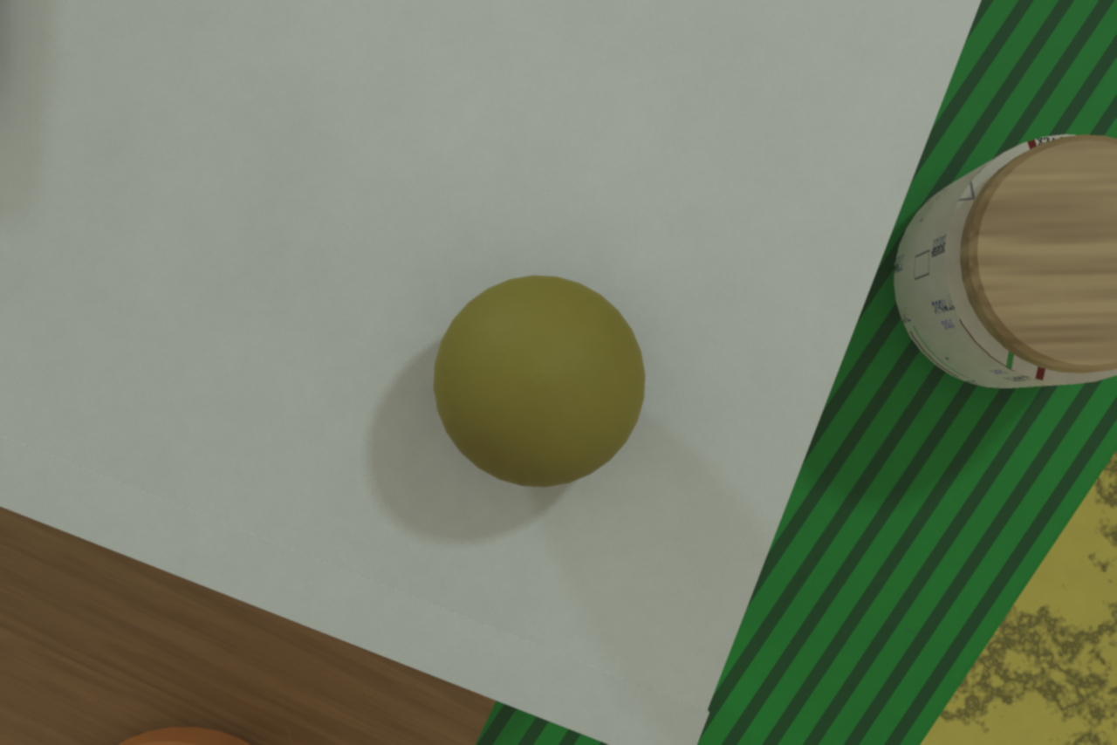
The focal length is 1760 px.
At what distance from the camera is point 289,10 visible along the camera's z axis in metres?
0.354

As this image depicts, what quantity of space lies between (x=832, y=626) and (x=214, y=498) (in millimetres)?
307

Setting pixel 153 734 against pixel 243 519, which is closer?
pixel 243 519

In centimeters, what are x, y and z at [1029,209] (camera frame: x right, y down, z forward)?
(13.4, -4.6, 50.3)

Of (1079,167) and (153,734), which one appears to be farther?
(153,734)

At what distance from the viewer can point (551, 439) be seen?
315mm

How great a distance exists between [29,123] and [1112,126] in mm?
393

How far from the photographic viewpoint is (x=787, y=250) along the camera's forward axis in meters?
0.353

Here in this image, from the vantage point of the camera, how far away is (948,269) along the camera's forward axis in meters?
0.522

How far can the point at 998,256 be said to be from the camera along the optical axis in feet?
1.649

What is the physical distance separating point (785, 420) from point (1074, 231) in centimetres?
18.9

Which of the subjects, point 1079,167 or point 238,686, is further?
point 238,686

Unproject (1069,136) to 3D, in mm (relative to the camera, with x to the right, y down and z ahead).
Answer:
(146, -68, 505)

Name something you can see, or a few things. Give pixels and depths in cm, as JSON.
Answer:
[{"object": "ball", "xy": [539, 381], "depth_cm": 31.2}]

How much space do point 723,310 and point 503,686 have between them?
0.087m

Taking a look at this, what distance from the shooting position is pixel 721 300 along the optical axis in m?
0.353

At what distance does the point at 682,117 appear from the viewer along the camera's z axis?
13.91 inches

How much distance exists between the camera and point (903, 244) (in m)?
0.593
